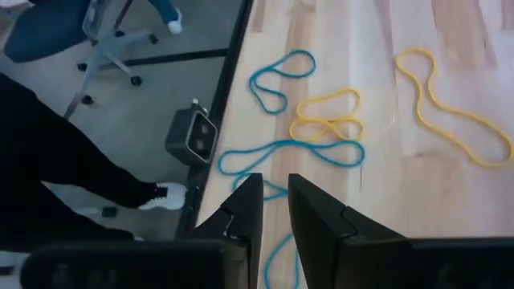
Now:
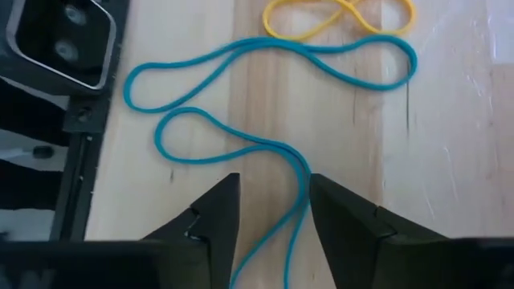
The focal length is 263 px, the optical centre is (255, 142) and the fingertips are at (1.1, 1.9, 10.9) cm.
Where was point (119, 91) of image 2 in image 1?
[215, 163]
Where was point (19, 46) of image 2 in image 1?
[188, 143]
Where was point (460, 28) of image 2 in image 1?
[387, 137]
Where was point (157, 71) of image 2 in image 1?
[235, 154]
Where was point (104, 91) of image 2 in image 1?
[208, 163]
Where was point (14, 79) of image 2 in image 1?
[177, 156]
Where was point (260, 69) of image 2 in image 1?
[287, 154]
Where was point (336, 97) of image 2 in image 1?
[325, 170]
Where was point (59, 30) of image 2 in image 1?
[198, 135]
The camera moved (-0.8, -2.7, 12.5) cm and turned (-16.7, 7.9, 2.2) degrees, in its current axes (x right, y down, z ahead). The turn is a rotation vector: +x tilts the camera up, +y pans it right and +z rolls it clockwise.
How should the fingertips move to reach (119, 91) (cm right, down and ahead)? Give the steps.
Match in image 1: (215, 163)
Lens distortion: small
With the camera's turn undone = (215, 163) rotated by (16.7, -7.9, -2.2) degrees = (175, 87)
Disparity in x = 175 - 119 = 56 px
Pixels from centre = 175 - 255 = -80 px
Depth = (focal length * move right - pixels from centre * move ahead) / disparity = (263 * (-0.8) - (-80) * 12.5) / 56 = (-210.4 - (-1000)) / 56 = 789.6 / 56 = 14.1 cm
Right of the camera = (x - centre x) * depth / focal length = (119 - 255) * 14.1 / 263 = -7.3 cm
Down from the camera = (y - centre y) * depth / focal length = (91 - 142) * 14.1 / 263 = -2.7 cm
Offset = (right, down, depth) - fingertips = (-7.3, -2.7, 14.1) - (1.1, 1.9, 10.9) = (-8.4, -4.6, 3.2) cm
Between the fingers? no
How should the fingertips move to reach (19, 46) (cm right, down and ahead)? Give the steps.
Match in image 1: (188, 143)
Lens distortion: small
With the camera's turn undone = (188, 143) rotated by (16.7, -7.9, -2.2) degrees = (142, 66)
Disparity in x = 142 - 19 = 123 px
Pixels from centre = 142 - 255 = -113 px
Depth = (focal length * move right - pixels from centre * move ahead) / disparity = (263 * (-0.8) - (-113) * 12.5) / 123 = (-210.4 - (-1412.5)) / 123 = 1202.1 / 123 = 9.8 cm
Right of the camera = (x - centre x) * depth / focal length = (19 - 255) * 9.8 / 263 = -8.8 cm
Down from the camera = (y - centre y) * depth / focal length = (46 - 142) * 9.8 / 263 = -3.6 cm
Offset = (right, down, depth) - fingertips = (-8.8, -3.6, 9.8) - (1.1, 1.9, 10.9) = (-9.9, -5.5, -1.1) cm
Between the fingers? no
